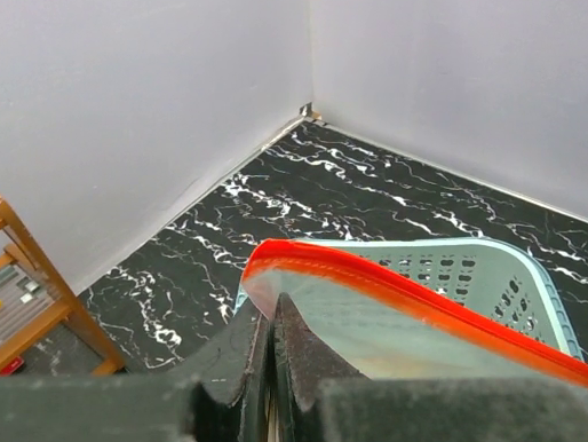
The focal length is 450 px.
Prompt: How far into the scene is the spot at (501, 285), counting from the camera?
Response: It's roughly 477 millimetres from the lens.

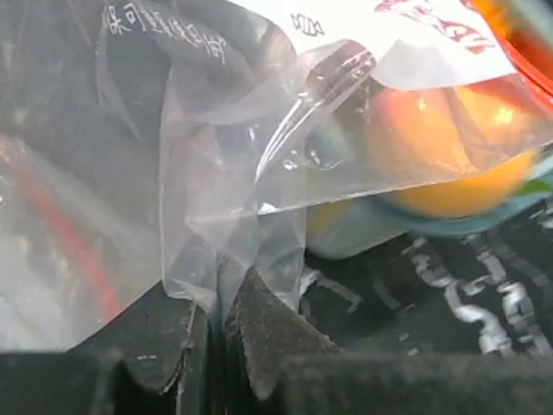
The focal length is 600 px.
Prompt: How far into the scene is the spot at (319, 40), counting from the camera?
Response: It's roughly 109 millimetres from the lens.

